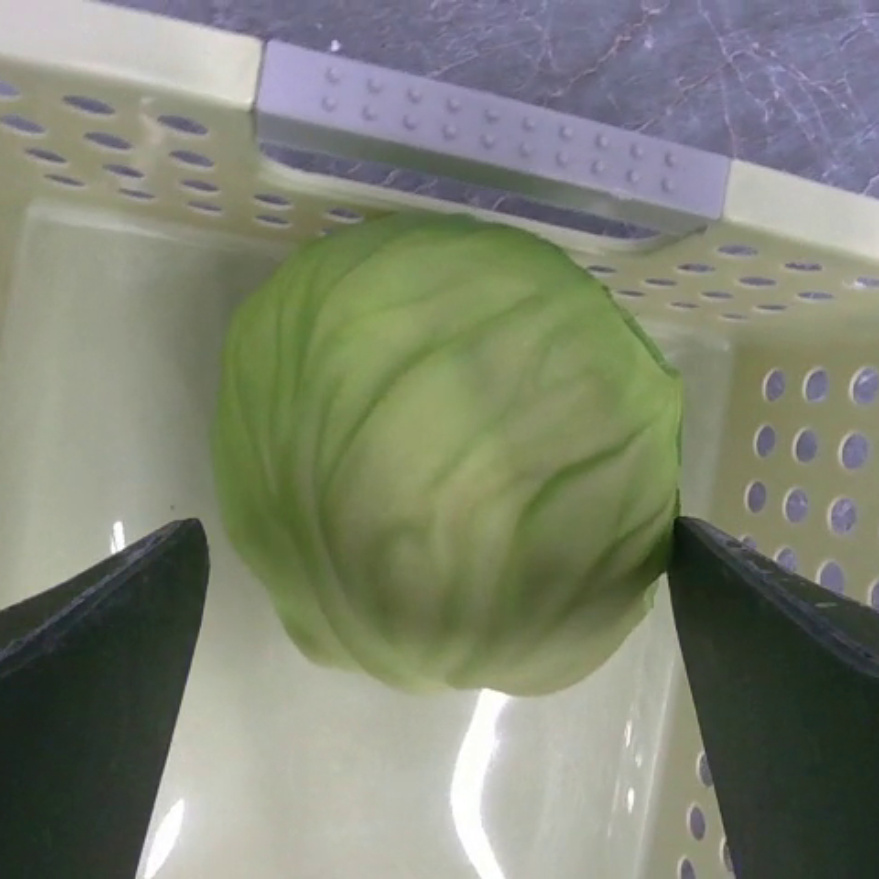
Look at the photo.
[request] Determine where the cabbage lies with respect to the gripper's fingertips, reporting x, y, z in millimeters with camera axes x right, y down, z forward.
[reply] (2, -20, -24)
